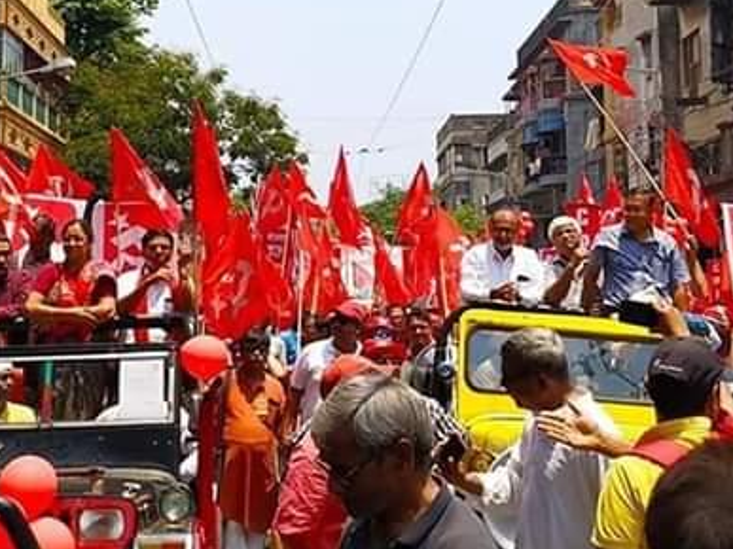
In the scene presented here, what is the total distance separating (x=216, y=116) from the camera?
38796 mm

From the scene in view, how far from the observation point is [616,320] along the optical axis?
25.2ft

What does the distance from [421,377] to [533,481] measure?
163 inches

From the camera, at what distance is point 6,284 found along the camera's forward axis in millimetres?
7642

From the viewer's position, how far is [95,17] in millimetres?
45129

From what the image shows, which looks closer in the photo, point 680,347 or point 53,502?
point 680,347

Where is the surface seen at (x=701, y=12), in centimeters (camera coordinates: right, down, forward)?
(831, -651, 3371)

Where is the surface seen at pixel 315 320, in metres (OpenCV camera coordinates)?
(-0.52, 0.47, 13.79)

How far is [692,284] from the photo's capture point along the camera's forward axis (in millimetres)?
8339

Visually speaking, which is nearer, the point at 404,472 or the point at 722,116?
the point at 404,472

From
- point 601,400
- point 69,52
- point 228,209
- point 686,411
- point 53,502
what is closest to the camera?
point 686,411

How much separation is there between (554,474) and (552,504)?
0.09 metres

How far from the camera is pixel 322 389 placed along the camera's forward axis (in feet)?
20.8

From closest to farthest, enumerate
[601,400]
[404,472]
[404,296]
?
[404,472] → [601,400] → [404,296]

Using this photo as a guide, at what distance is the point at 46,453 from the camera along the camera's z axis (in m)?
6.38

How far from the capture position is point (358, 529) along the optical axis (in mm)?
2995

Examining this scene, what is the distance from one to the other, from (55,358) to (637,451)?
12.6 ft

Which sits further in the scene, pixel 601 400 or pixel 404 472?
pixel 601 400

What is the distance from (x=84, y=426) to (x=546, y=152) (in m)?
54.8

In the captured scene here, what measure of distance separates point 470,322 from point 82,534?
302 centimetres

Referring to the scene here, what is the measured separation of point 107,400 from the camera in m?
6.64

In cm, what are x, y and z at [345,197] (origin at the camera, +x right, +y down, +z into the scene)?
(-25, -91, 1605)

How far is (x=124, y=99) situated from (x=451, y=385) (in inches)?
1212
